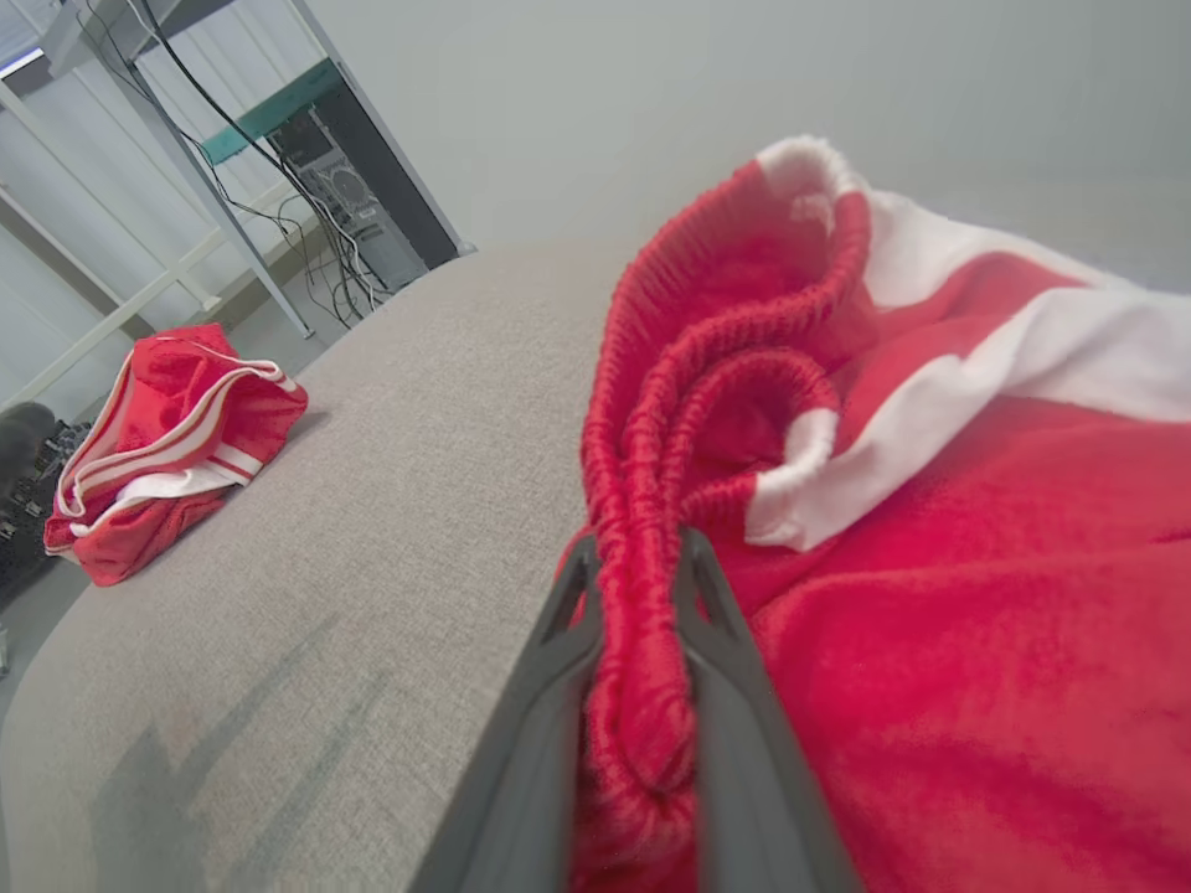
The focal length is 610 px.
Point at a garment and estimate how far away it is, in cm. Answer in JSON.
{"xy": [202, 407], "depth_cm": 33.4}
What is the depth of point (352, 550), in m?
0.260
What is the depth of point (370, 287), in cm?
180.2
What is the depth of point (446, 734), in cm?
17.6
